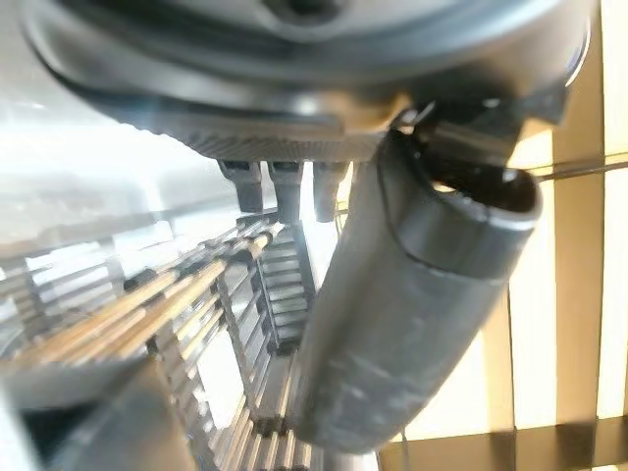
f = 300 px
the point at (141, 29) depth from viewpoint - 0.041 m
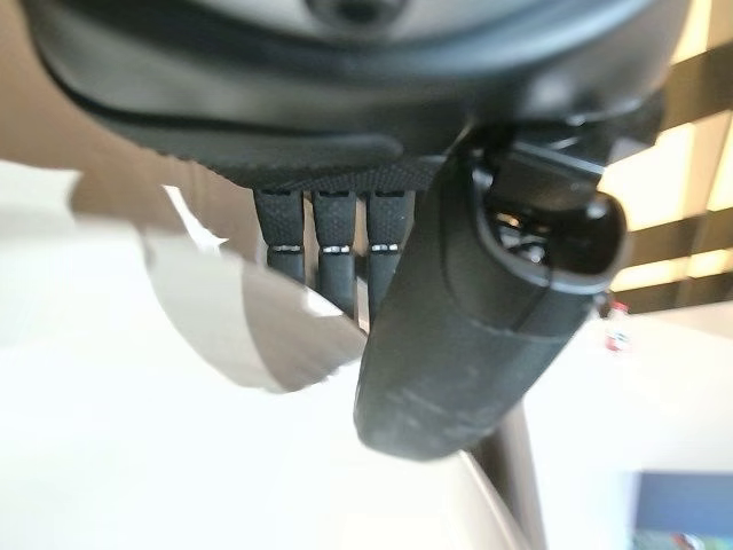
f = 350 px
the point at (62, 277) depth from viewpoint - 0.137 m
